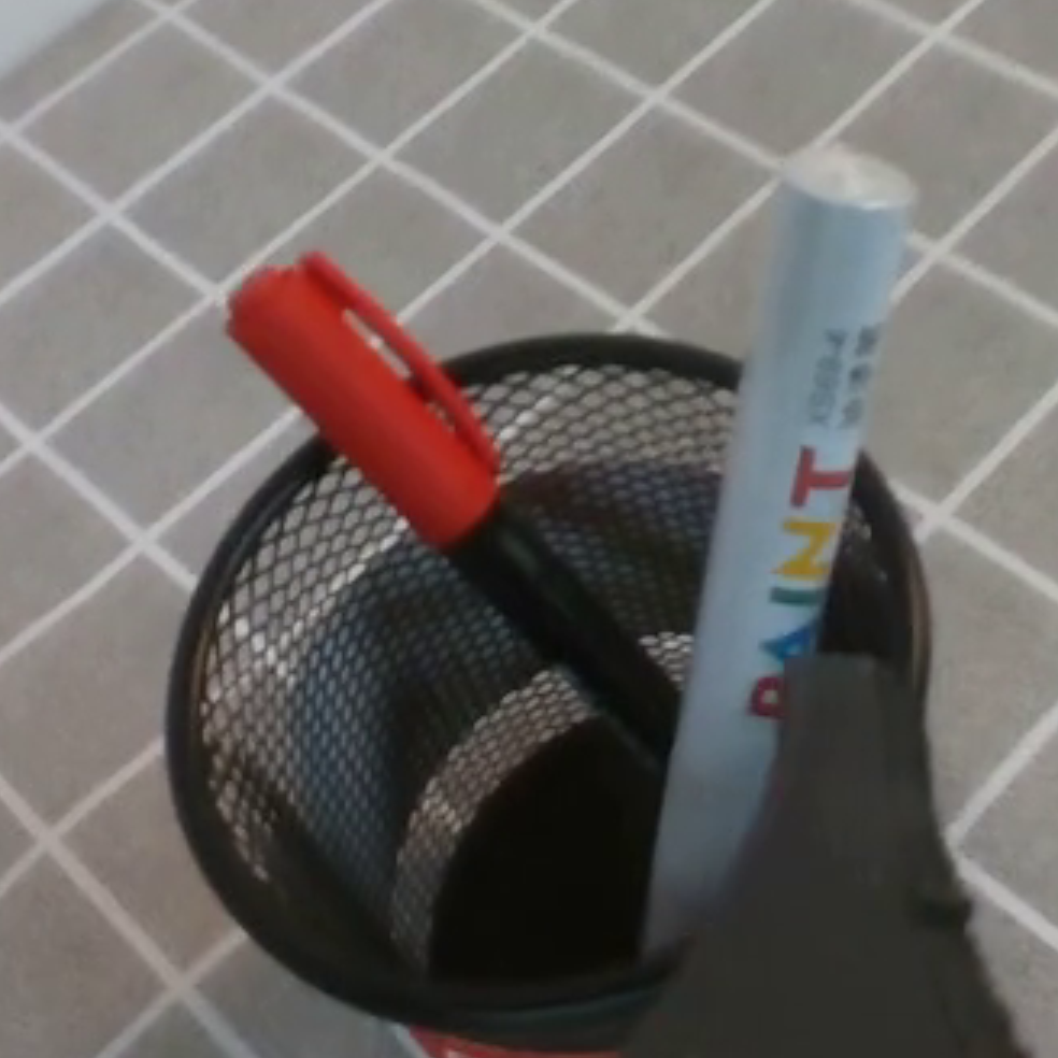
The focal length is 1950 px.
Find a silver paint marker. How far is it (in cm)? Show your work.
Pixel: (785, 530)
Opposite edges: (711, 541), (834, 566)
Size in the image = √((834 - 711)² + (566 - 541)²) = 126 px
Real size ≈ 1.5 cm
Depth = focal length · real size / size in the image = 1950 · 1.5 / 126 = 23.2 cm
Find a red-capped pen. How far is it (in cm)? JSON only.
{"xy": [359, 398], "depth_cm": 24.1}
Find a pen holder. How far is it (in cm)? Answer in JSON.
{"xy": [272, 695], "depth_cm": 25.3}
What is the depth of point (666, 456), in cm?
26.5
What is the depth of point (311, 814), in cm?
25.7
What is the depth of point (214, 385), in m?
0.406
